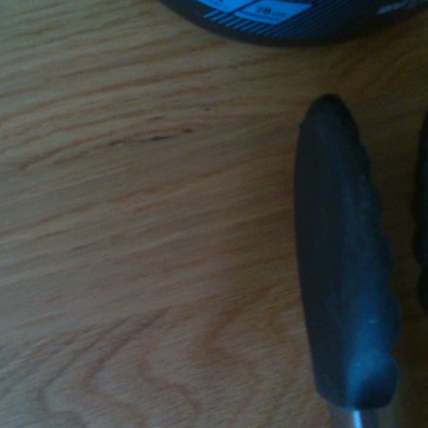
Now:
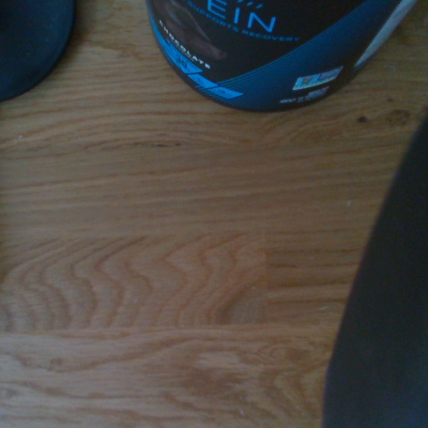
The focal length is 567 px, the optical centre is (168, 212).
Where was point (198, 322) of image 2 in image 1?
out of view
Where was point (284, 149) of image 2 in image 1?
[377, 104]
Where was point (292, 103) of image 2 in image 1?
[395, 13]
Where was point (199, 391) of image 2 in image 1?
out of view
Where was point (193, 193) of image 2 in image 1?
[234, 213]
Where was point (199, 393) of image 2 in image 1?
out of view
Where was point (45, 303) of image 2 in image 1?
out of view
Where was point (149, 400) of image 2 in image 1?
out of view
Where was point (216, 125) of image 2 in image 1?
[248, 84]
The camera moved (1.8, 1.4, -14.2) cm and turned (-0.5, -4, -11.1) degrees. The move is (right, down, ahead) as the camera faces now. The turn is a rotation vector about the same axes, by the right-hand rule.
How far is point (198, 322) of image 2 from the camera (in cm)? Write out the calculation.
In image 1: out of view, so can't triangulate
Depth by eye ~ 30.7 cm
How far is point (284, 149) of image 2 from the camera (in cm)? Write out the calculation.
In image 1: (377, 104)
Lens distortion: small
Without the rotation = (377, 104) rotated by (0.5, 4, 11.1) degrees = (441, 143)
Shift in x = 441 - 284 = 157 px
Pixels from centre = 441 - 168 = 273 px
Depth = (focal length * move right - pixels from centre * move ahead) / shift = (567 * 1.8 - 273 * (-14.2)) / 157 = (1020.6 - (-3876.6)) / 157 = 4897.2 / 157 = 31.2 cm
